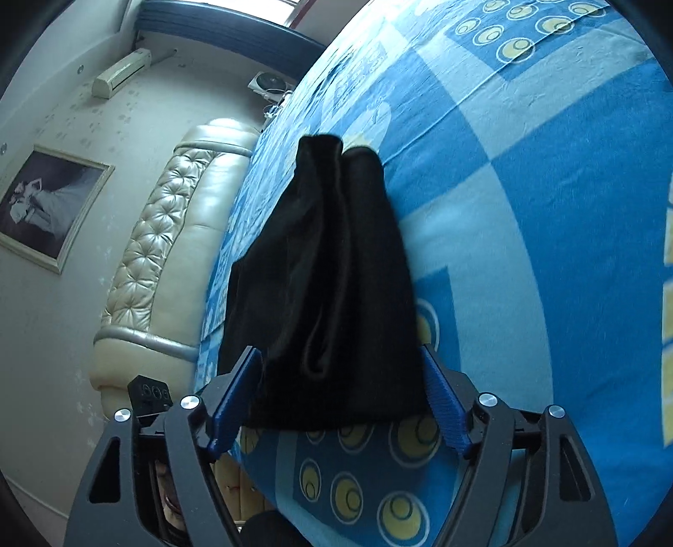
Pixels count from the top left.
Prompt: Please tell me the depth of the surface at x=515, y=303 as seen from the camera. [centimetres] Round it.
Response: 8 centimetres

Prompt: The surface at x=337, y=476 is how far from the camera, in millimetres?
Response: 123 millimetres

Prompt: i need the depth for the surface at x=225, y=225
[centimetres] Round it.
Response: 123 centimetres

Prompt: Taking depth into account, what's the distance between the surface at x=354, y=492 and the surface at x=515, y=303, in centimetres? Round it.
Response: 13 centimetres

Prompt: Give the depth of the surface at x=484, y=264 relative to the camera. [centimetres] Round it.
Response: 10 centimetres

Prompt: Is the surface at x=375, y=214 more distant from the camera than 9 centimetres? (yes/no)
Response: yes

